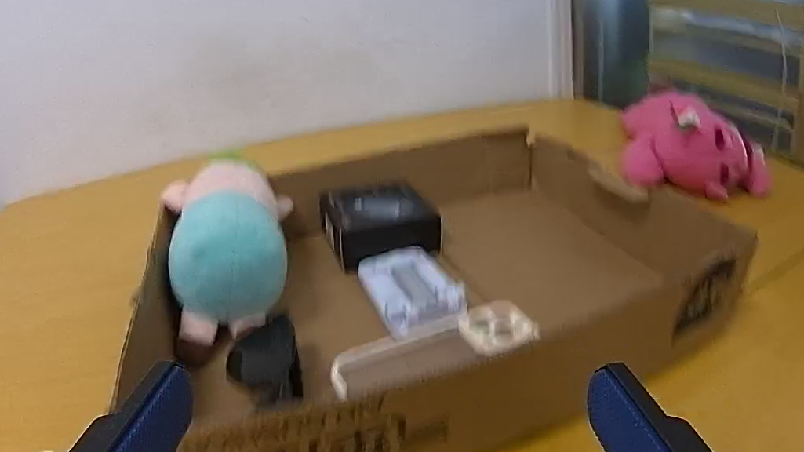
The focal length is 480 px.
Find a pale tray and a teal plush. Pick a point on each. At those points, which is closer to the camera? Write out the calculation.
Pale tray: at (413, 296), depth ~ 37.7 cm
Teal plush: at (229, 264), depth ~ 32.8 cm
Compare the depths: 32.8 < 37.7
Closer to the camera: teal plush
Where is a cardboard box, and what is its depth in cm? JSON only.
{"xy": [554, 390], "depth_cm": 25.1}
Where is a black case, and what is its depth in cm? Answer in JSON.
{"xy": [382, 225], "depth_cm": 43.1}
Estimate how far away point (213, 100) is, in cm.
89.1
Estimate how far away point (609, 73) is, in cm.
110.6
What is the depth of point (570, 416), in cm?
27.3
